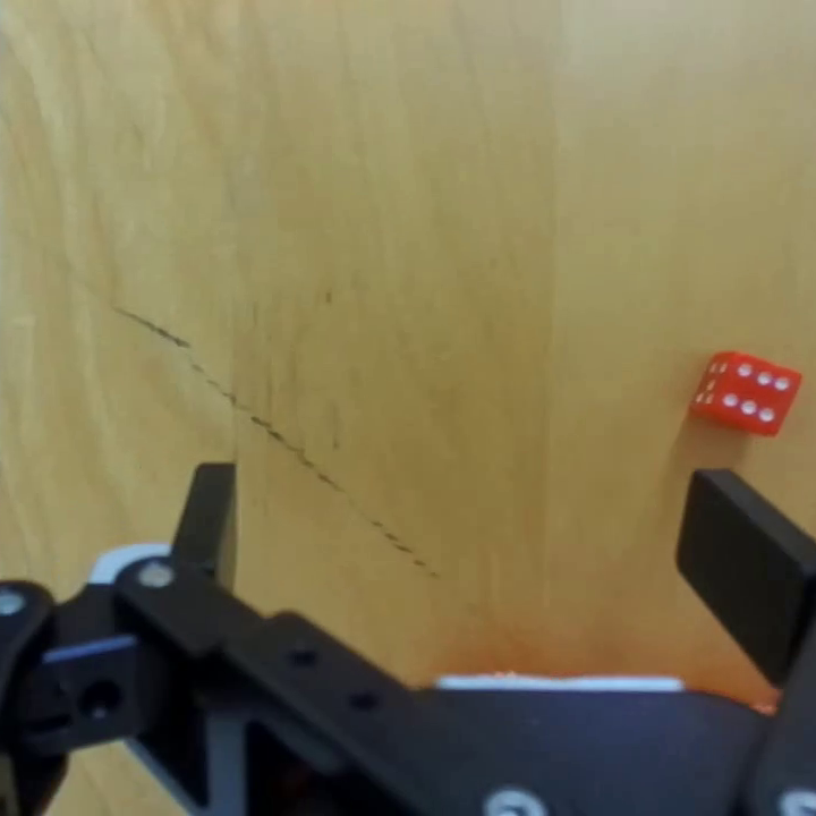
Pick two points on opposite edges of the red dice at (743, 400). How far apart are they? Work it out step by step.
Actual span ≈ 1.6 cm
Edges: (734, 428), (758, 357)
Apparent span = √((758 − 734)² + (428 − 357)²) = 75 px
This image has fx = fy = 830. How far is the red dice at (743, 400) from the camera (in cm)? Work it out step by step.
Distance from the camera = focal length × actual span / apparent span = 830 × 1.6 / 75 = 17.7 cm
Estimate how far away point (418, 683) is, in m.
0.21
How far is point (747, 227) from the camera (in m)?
0.19
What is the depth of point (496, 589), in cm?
20.5
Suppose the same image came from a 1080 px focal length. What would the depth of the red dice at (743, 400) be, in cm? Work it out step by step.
Distance from the camera = focal length × actual span / apparent span = 1080 × 1.6 / 75 = 23.0 cm
